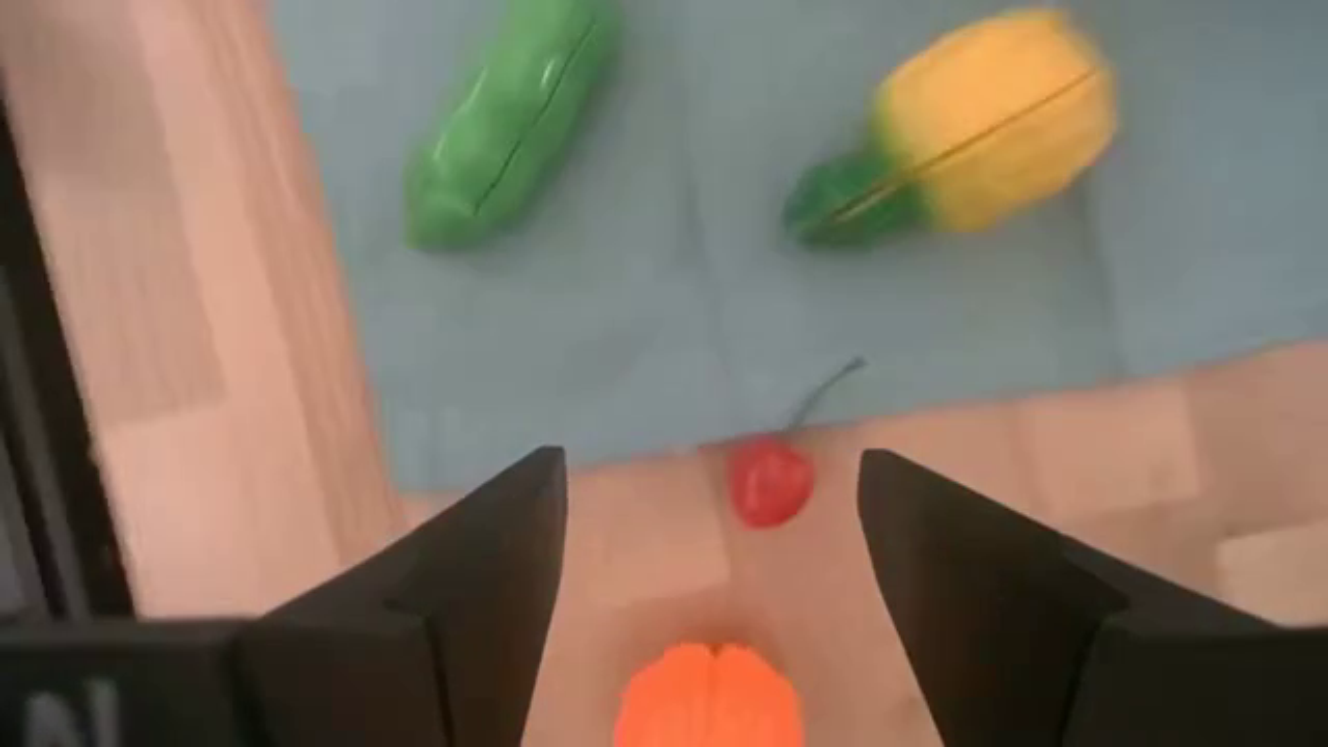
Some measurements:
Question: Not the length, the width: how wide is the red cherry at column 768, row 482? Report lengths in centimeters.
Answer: 2.4

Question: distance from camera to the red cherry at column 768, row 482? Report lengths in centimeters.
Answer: 18.2

